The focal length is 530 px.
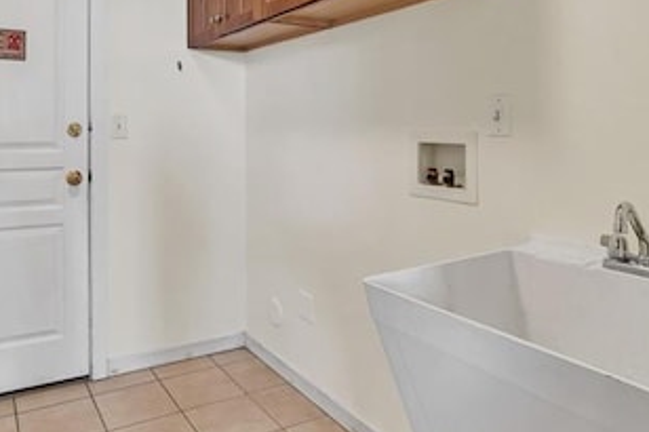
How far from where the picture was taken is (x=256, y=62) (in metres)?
2.68

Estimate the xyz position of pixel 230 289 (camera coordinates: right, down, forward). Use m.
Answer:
(-0.53, 0.38, 2.95)

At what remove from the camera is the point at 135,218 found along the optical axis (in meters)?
2.60

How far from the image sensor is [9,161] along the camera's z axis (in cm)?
220

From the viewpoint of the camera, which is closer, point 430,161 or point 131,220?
point 430,161

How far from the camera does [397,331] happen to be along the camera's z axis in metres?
1.09

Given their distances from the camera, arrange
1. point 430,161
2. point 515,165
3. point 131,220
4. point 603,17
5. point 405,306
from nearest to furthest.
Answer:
point 405,306 < point 603,17 < point 515,165 < point 430,161 < point 131,220

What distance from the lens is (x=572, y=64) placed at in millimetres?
1376

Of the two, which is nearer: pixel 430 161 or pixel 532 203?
pixel 532 203

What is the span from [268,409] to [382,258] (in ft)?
2.91

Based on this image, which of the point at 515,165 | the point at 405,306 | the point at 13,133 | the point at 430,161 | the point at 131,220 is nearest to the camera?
the point at 405,306

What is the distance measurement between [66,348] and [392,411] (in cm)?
150

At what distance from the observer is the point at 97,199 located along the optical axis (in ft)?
8.05

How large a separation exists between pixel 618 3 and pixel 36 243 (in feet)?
7.71

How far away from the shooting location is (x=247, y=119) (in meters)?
2.81

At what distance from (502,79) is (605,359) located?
2.36 ft

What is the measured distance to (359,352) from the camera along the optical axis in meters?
2.19

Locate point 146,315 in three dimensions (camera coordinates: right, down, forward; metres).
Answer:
(-0.91, 0.48, 2.70)

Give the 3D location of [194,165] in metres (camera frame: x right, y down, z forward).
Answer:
(-0.69, -0.27, 2.73)

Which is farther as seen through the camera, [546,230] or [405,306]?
[546,230]

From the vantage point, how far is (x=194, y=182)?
2.74 meters

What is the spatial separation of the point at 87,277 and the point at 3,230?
45 centimetres

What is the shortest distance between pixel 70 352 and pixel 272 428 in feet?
3.36
